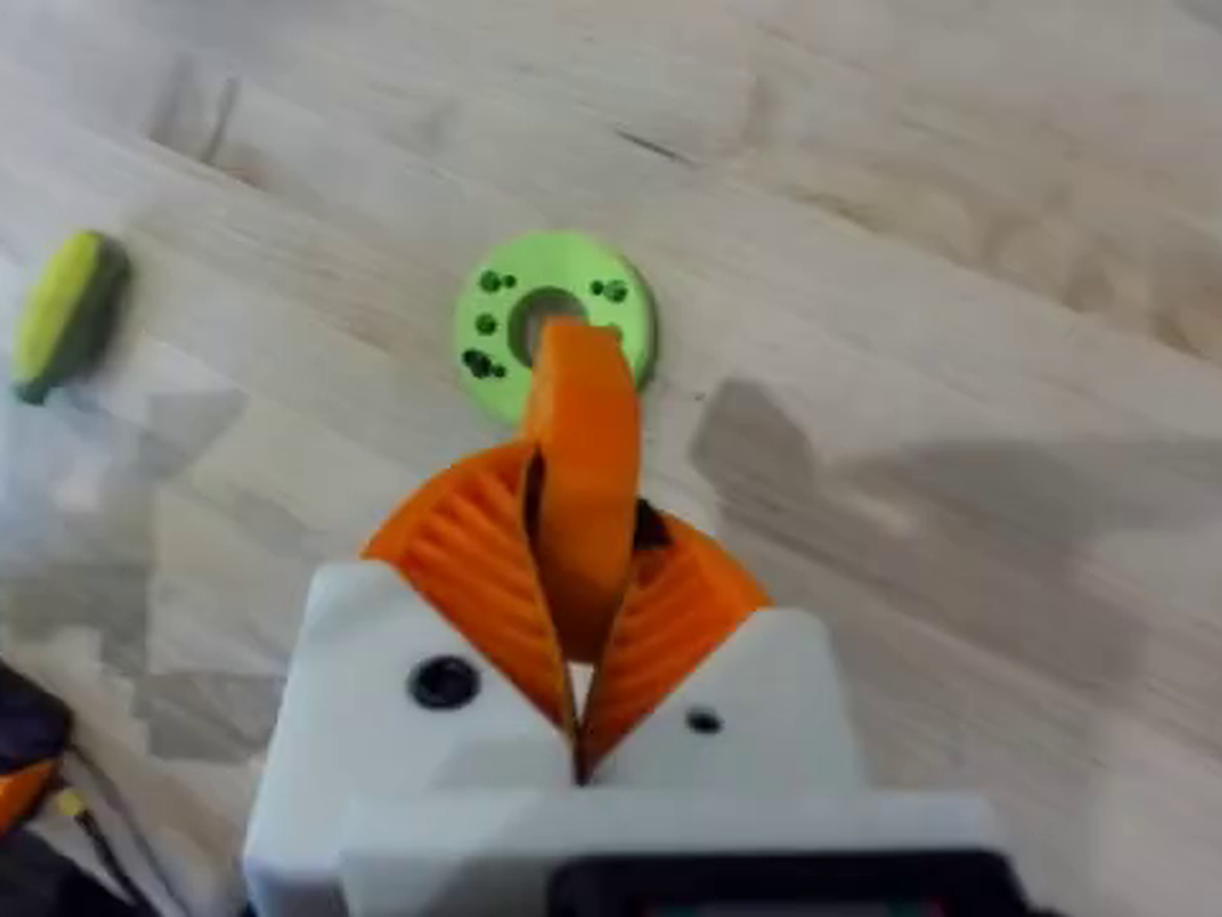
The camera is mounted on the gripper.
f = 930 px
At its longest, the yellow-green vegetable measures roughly 9 cm.
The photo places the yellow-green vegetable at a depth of 46 cm.
